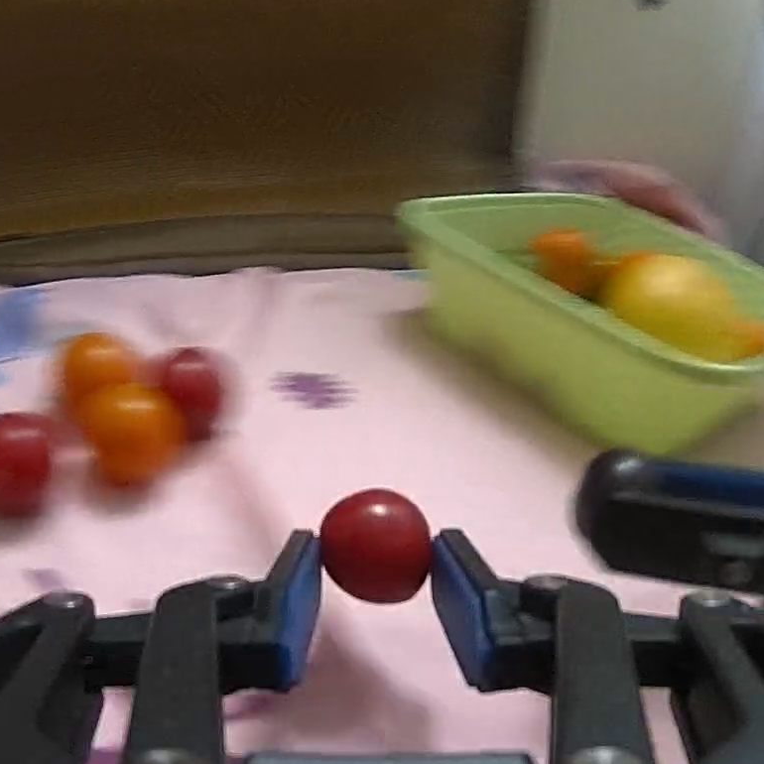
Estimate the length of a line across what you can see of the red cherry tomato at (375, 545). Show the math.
Physical span ≈ 2.4 cm
Edge pixels: (369, 489), (383, 605)
Span in the image = √((383 - 369)² + (605 - 489)²) = 117 px
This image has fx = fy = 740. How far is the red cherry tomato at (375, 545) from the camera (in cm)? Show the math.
Depth = focal length · physical span / span in the image = 740 · 2.4 / 117 = 15.2 cm
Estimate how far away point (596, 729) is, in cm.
6.6
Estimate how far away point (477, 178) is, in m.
0.489
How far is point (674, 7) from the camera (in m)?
0.510
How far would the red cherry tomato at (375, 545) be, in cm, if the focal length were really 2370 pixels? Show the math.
Depth = focal length · physical span / span in the image = 2370 · 2.4 / 117 = 48.6 cm
